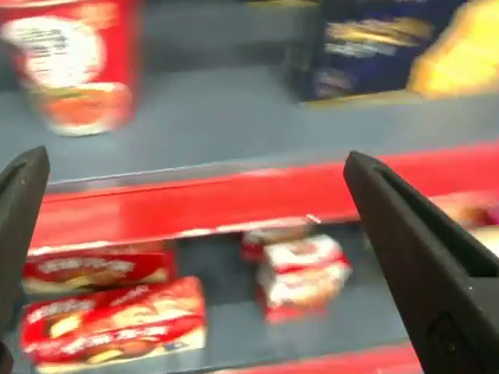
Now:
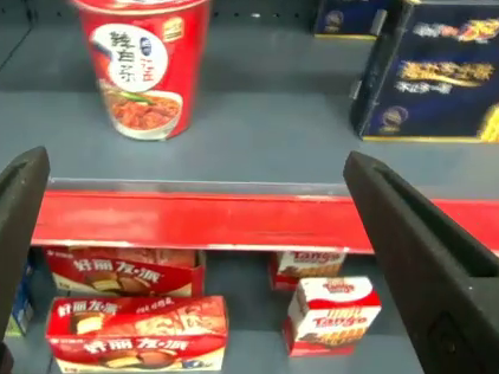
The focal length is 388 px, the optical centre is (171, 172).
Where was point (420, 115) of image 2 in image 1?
[354, 75]
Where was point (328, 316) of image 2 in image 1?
[297, 279]
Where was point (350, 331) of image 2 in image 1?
[321, 292]
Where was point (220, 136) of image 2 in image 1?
[165, 121]
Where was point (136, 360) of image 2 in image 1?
[117, 352]
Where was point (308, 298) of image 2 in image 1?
[275, 264]
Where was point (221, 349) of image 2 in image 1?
[200, 327]
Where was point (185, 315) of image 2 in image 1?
[159, 301]
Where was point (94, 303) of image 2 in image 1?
[66, 303]
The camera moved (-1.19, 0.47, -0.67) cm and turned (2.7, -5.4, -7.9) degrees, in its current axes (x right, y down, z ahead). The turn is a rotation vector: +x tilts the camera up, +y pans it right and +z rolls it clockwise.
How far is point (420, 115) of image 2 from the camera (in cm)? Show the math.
Same point in image 1: (354, 75)
Lens distortion: small
With the camera's turn undone = (354, 75) rotated by (-2.7, 5.4, 7.9) degrees = (410, 119)
Disparity in x = 410 - 420 = -10 px
Pixels from centre = 410 - 171 = 239 px
Depth = (focal length * move right - pixels from centre * move ahead) / disparity = (388 * (-1.19) - 239 * (-0.67)) / (-10) = (-461.72 - (-160.13)) / (-10) = -301.59 / (-10) = 30.2 cm
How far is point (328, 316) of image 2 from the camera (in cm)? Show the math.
Same point in image 1: (297, 279)
Lens distortion: small
With the camera's turn undone = (297, 279) rotated by (-2.7, 5.4, 7.9) degrees = (323, 323)
Disparity in y = 323 - 316 = 7 px, too small to triangulate
Estimated depth ~ 54.5 cm
